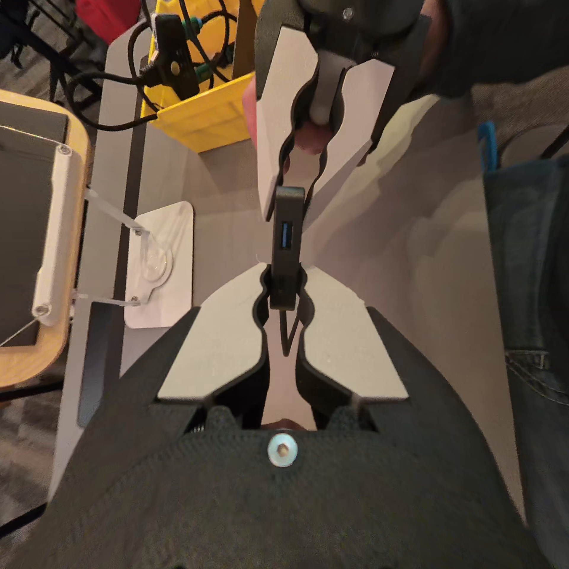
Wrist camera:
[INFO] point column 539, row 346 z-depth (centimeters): 23.5
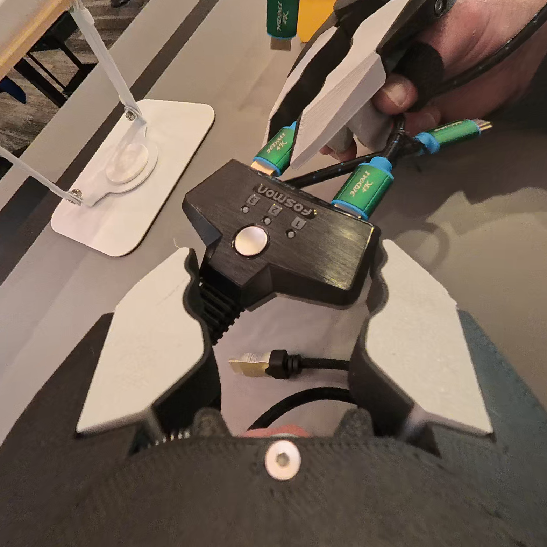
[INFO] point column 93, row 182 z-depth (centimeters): 37.9
